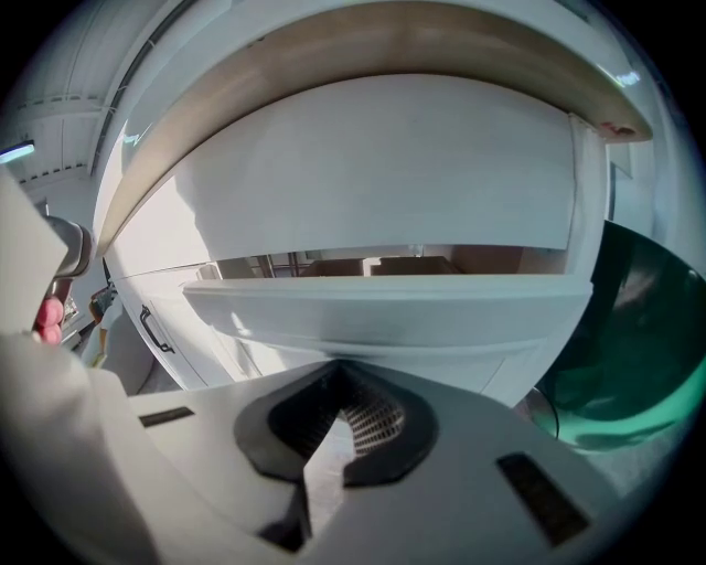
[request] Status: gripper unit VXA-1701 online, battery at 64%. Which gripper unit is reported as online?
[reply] The unit reported online is VXA-1701.
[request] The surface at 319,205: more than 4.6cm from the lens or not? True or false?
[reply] True
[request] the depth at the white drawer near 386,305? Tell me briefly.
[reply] I'd say 8.3cm.
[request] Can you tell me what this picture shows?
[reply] A fisheye view from a gripper facing white cabinetry under a curved-looking counter edge, with a partly open white front in the middle and a dark green container on the right.
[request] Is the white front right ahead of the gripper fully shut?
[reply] No, it is partly open, with a gap along its top.
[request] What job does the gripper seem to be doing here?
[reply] Opening or closing a cabinet front
